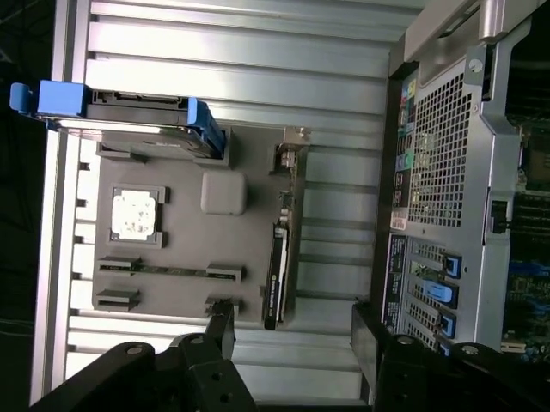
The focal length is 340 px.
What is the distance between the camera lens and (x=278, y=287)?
0.290 m

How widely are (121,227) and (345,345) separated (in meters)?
0.272

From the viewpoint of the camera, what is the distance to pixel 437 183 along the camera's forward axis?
26.4cm

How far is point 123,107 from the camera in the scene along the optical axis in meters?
0.210

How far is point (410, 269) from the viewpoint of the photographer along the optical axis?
344mm

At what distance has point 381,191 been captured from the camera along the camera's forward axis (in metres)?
0.354

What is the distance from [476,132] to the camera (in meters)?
0.217

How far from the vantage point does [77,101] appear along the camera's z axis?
205 millimetres

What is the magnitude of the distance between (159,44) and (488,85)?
318 millimetres

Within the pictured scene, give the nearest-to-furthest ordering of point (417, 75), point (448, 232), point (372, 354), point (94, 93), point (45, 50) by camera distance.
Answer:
point (372, 354) → point (94, 93) → point (448, 232) → point (417, 75) → point (45, 50)

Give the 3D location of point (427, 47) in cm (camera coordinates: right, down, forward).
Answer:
(13.0, -13.8, 28.4)

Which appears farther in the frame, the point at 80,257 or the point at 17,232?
the point at 17,232

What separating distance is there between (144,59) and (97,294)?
10.01 inches

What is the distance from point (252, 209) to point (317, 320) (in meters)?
0.142

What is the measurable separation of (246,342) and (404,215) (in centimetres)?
21.5

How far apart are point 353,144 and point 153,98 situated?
0.740 feet

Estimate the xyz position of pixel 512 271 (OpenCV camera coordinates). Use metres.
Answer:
(0.252, 0.065, 0.353)

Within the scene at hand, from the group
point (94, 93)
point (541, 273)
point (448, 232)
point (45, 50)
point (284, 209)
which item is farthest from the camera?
point (45, 50)

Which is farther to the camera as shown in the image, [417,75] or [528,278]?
[528,278]

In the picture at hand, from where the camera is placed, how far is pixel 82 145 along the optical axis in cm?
36.6

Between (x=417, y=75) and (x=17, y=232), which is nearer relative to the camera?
(x=417, y=75)

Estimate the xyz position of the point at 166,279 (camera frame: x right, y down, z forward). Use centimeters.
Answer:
(-11.6, 7.4, 36.2)

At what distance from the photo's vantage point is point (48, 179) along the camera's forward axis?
0.364 meters
